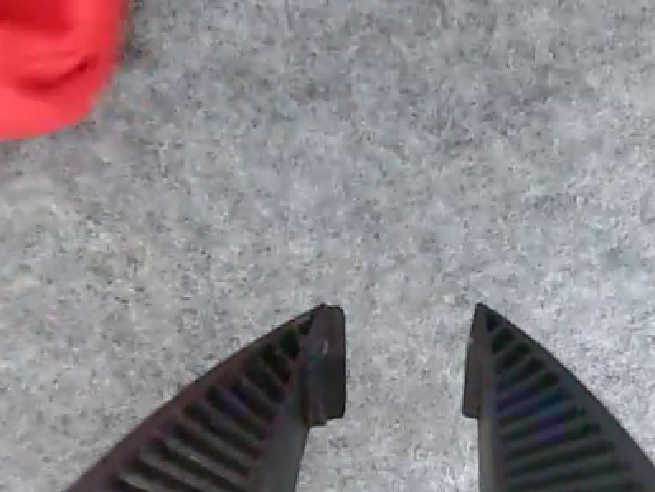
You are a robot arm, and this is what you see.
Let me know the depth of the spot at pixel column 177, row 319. About 18.1 cm.
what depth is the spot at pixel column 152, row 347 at Approximately 18.3 cm.
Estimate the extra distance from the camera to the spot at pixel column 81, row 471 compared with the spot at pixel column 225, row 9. Roughly 3.2 cm.
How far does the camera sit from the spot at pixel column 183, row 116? That's 16.6 cm.
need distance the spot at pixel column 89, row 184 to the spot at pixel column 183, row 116 Somewhere around 2.6 cm.
